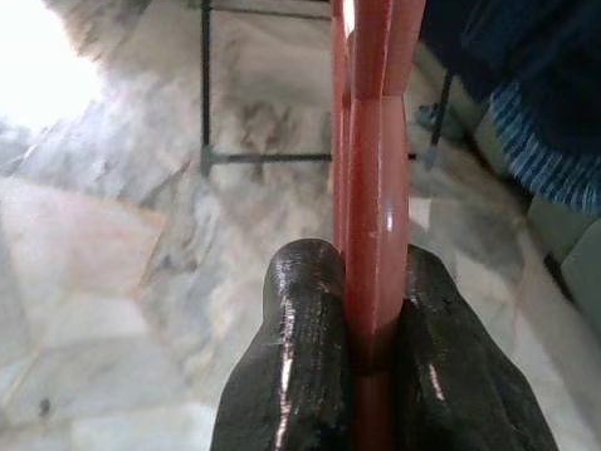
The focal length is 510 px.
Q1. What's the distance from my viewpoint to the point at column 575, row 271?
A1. 99.8 centimetres

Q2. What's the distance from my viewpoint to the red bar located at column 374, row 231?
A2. 6.6 centimetres

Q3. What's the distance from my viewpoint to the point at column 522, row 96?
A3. 65.1 centimetres

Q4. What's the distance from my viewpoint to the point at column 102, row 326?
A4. 83.3 centimetres

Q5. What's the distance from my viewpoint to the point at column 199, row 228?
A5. 99.6 centimetres

